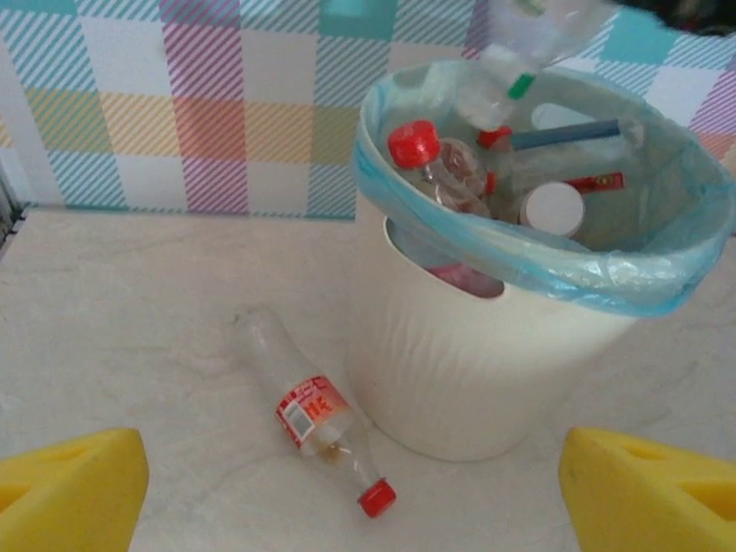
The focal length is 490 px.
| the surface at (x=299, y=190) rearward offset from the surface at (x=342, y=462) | 0.263 m |
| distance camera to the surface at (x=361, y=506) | 0.450 m |
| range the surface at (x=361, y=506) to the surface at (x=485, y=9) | 0.545 m |
